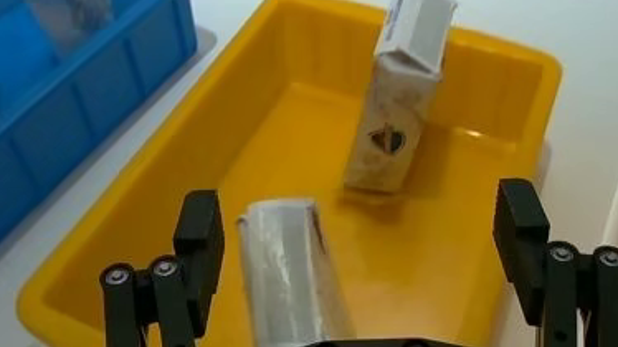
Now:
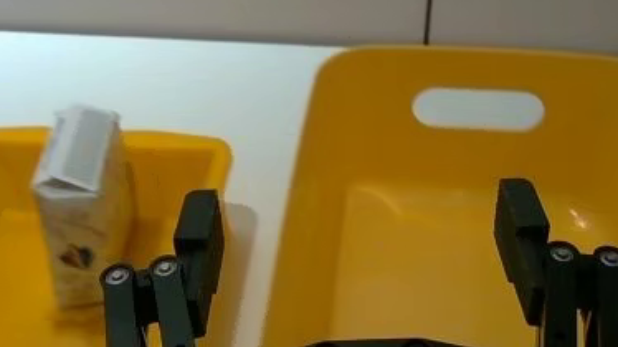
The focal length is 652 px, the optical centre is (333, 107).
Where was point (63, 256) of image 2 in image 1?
[375, 135]
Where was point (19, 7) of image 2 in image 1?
out of view
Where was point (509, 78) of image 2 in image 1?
out of view
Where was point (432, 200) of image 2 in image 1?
out of view
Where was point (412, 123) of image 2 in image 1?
out of view
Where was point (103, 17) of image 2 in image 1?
out of view
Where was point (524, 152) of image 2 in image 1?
out of view
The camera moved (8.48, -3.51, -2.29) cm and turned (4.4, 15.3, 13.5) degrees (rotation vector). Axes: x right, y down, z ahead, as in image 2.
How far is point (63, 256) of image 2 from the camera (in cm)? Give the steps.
In image 1: (375, 135)
Lens distortion: small
Corrected for the turn = (375, 135) rotated by (-4.4, -15.3, -13.5) degrees = (212, 196)
Disparity in x = 212 - 63 = 149 px
Pixels from centre = 212 - 333 = -121 px
Depth = (focal length · move right - pixels from centre · move ahead) / disparity = (652 · 8.48 - (-121) · (-2.29)) / 149 = (5528.96 - 277.09) / 149 = 5251.87 / 149 = 35.2 cm
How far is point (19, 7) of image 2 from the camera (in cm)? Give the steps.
In image 1: out of view, so can't triangulate
Depth by eye ≈ 59.4 cm
